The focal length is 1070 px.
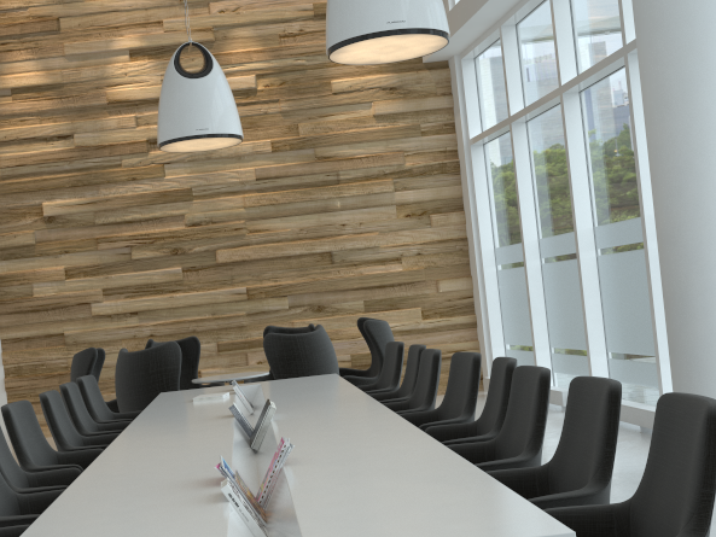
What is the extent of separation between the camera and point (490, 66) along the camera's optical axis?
13.2 m

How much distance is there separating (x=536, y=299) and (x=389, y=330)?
2.11 m

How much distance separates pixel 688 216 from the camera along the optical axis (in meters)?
6.64

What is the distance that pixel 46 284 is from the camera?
1356 centimetres

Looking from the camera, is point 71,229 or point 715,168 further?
point 71,229

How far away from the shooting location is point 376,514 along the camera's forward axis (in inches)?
119

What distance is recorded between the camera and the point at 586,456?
154 inches

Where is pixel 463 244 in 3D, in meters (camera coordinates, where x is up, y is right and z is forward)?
(0.31, 1.35, 13.96)

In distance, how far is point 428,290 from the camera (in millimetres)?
13937

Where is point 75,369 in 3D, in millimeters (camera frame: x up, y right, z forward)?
(-1011, -2818, 10495)

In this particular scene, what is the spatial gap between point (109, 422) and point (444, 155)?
7175 millimetres

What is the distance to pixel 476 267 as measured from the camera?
1375cm

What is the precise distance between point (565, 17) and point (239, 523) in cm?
837

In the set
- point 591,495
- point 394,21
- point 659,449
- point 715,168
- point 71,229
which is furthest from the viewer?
point 71,229

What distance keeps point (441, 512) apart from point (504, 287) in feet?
34.9

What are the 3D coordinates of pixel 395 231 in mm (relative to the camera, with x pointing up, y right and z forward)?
(480, 478, 13937)

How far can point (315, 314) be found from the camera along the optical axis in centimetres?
1383

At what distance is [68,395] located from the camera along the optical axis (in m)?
7.35

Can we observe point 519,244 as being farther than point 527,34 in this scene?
Yes

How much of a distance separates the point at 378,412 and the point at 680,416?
2.68 m

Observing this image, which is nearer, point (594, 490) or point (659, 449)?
point (659, 449)

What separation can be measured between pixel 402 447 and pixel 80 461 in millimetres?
2688

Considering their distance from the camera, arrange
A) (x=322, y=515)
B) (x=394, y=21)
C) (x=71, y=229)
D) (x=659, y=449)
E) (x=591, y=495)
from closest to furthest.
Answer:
(x=322, y=515)
(x=659, y=449)
(x=591, y=495)
(x=394, y=21)
(x=71, y=229)
